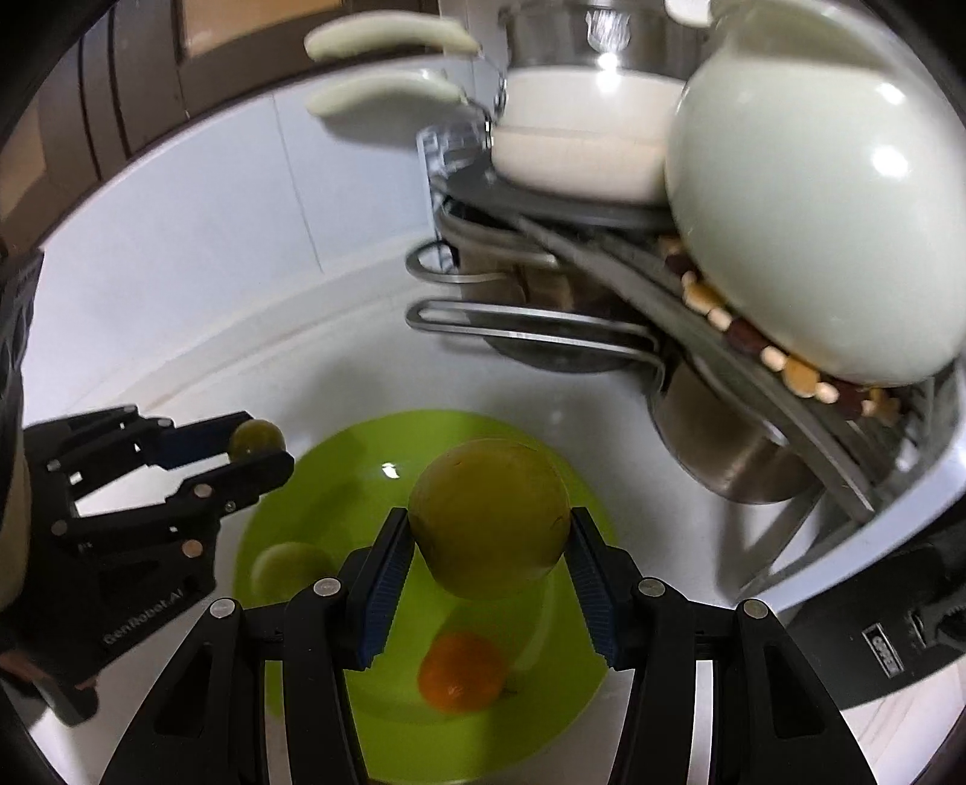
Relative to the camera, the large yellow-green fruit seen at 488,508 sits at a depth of 93 mm.
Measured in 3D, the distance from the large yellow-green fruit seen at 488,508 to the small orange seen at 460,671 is 89 mm.
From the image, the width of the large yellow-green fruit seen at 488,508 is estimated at 45 mm.
